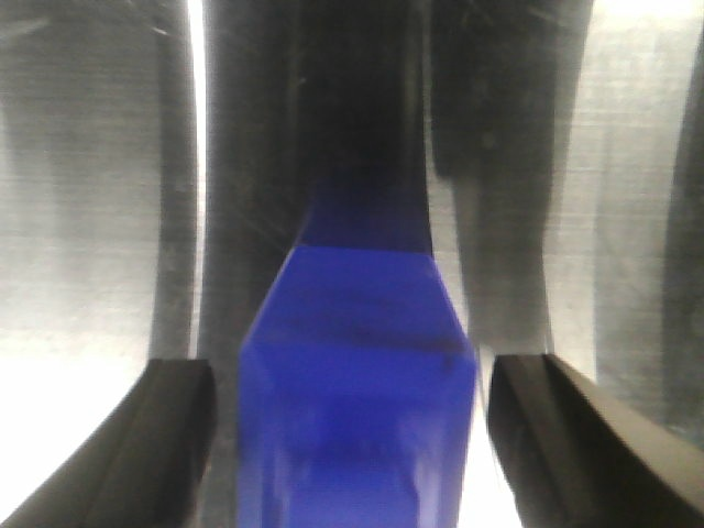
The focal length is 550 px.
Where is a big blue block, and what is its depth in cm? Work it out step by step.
Location: (358, 367)
Edge pixels: (239, 386), (472, 389)
Size in the image = sqrt((472 - 239)^2 + (389 - 386)^2) = 233 px
True size ≈ 4.2 cm
Depth = focal length * true size / size in the image = 550 * 4.2 / 233 = 9.9 cm
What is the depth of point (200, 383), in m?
0.098
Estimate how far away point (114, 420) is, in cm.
8.7
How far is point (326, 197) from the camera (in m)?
0.167
